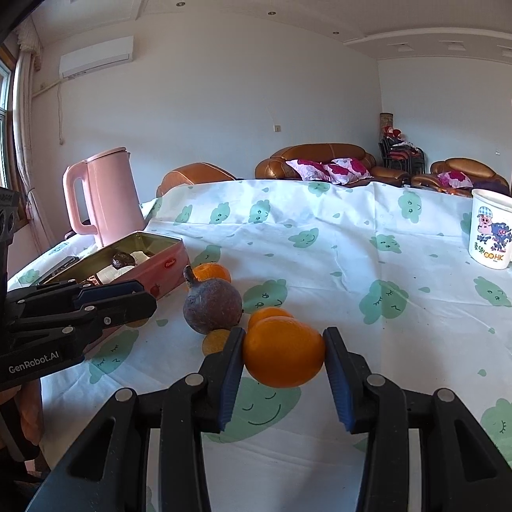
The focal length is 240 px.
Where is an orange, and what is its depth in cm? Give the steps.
Pixel: (282, 351)
Endpoints: (243, 352), (324, 352)
Span in the image = 324 - 243 = 81 px
Actual span ~ 3.6 cm
Distance = focal length * actual span / span in the image = 240 * 3.6 / 81 = 10.7 cm
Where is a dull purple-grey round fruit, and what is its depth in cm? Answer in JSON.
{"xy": [212, 305], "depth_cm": 17.7}
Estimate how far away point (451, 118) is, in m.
2.67
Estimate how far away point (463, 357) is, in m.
0.14
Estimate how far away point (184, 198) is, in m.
0.53
